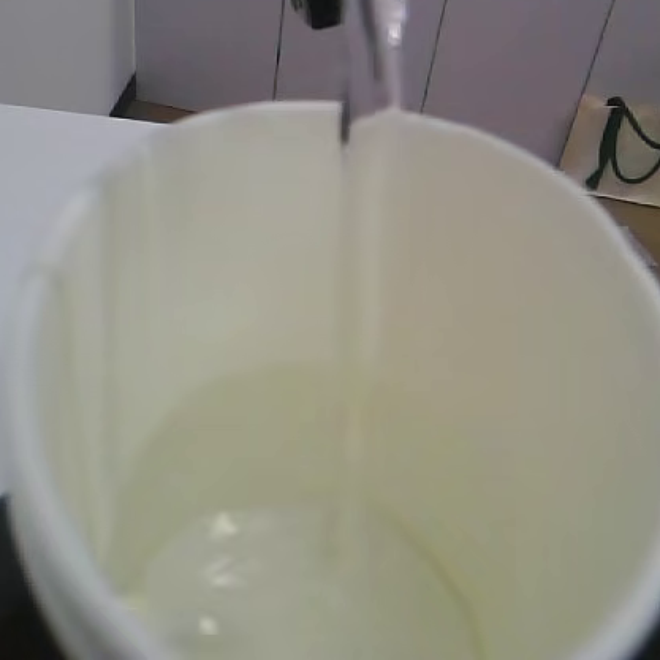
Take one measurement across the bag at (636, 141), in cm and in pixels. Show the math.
Real size ≈ 26.1 cm
Edges: (625, 200), (643, 107)
Size in pixels = √((643 − 625)² + (200 − 107)²) = 95 px
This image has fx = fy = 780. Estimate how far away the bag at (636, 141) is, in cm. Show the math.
Depth = focal length × real size / size in pixels = 780 × 26.1 / 95 = 214.3 cm
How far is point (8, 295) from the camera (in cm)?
33.7
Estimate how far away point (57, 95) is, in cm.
145.8
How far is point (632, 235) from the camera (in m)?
2.051
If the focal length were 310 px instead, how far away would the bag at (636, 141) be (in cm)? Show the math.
Depth = focal length × real size / size in pixels = 310 × 26.1 / 95 = 85.2 cm
